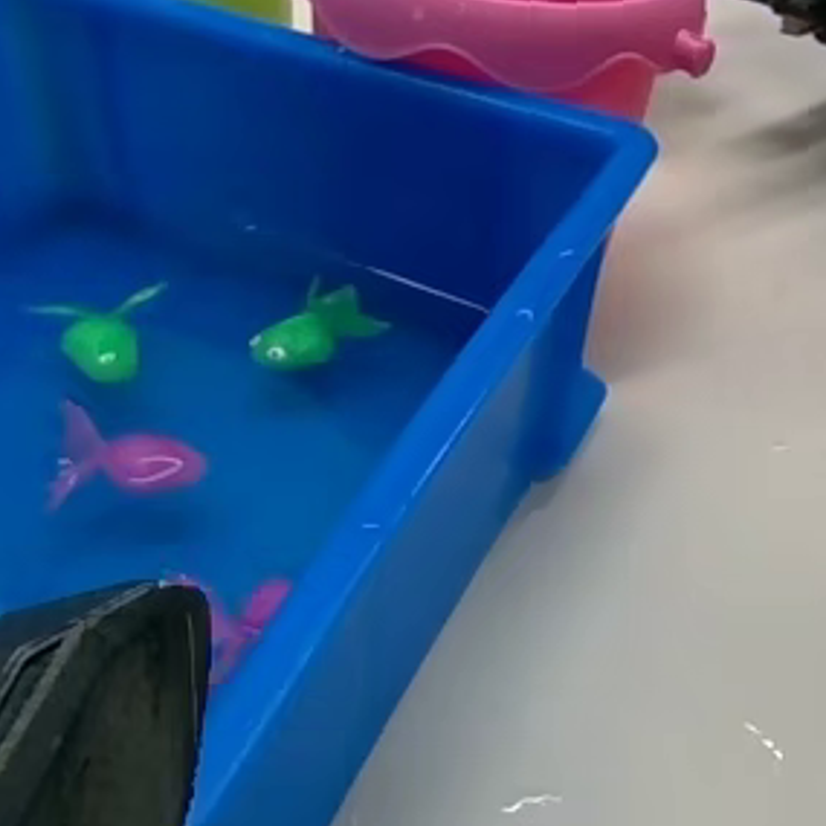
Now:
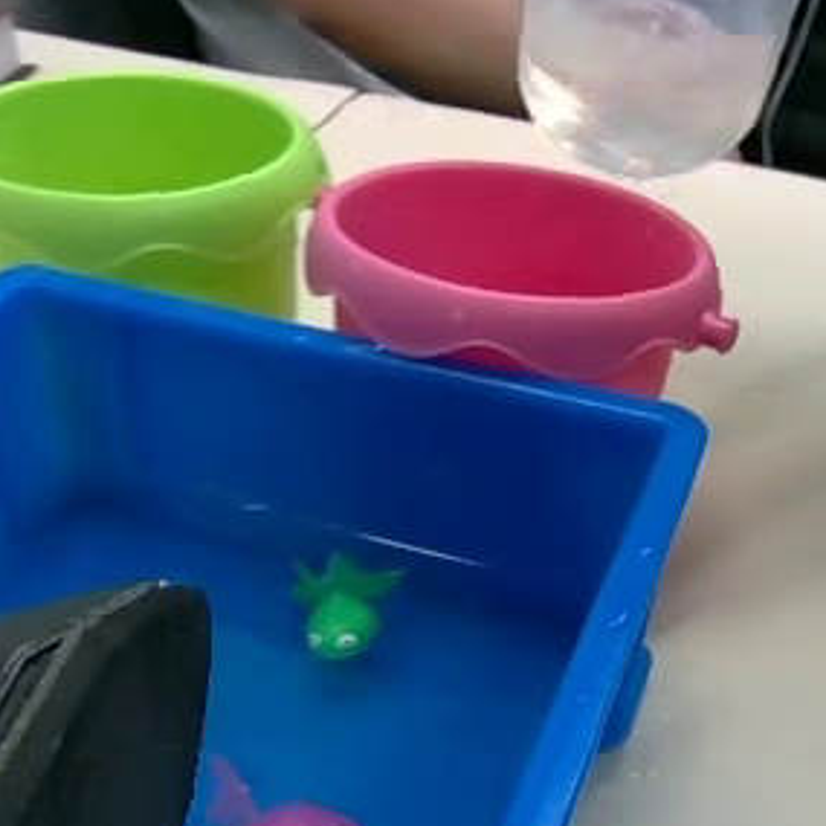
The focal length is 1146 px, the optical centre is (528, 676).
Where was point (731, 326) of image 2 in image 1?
[707, 47]
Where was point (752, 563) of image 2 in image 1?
[725, 316]
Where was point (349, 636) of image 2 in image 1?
[303, 346]
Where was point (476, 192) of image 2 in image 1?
out of view
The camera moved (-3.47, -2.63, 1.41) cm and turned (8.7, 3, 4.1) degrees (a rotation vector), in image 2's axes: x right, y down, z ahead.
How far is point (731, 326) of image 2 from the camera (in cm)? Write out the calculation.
In image 1: (707, 47)
Lens distortion: small
Without the rotation = (707, 47) rotated by (-8.7, -3, -4.1) degrees = (600, 252)
Disparity in x = 600 - 731 = -131 px
Pixels from centre = 600 - 528 = 72 px
Depth = (focal length * move right - pixels from centre * move ahead) / disparity = (1146 * (-3.47) - 72 * 1.41) / (-131) = (-3976.62 - 101.52) / (-131) = -4078.14 / (-131) = 31.1 cm
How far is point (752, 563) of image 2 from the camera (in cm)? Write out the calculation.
In image 1: (725, 316)
Lens distortion: small
Without the rotation = (725, 316) rotated by (-8.7, -3, -4.1) degrees = (639, 491)
Disparity in x = 639 - 752 = -113 px
Pixels from centre = 639 - 528 = 111 px
Depth = (focal length * move right - pixels from centre * move ahead) / disparity = (1146 * (-3.47) - 111 * 1.41) / (-113) = (-3976.62 - 156.51) / (-113) = -4133.13 / (-113) = 36.6 cm
